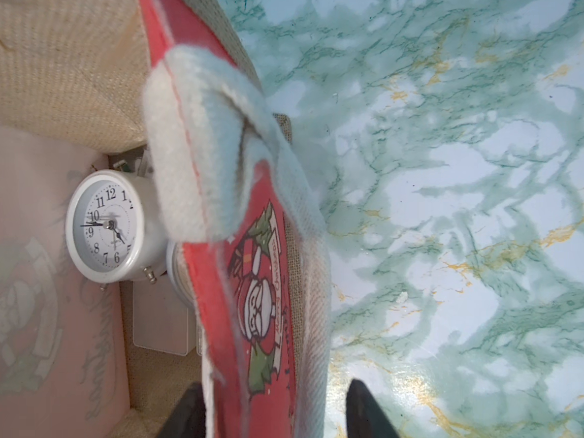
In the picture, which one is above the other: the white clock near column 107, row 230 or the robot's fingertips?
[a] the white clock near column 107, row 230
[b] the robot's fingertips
[a]
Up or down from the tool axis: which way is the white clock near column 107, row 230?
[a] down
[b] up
[a]
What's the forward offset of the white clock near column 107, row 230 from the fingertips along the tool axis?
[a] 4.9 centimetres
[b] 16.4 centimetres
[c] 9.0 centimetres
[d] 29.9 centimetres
[b]
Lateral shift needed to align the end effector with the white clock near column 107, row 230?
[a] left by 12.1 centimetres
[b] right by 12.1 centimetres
[a]
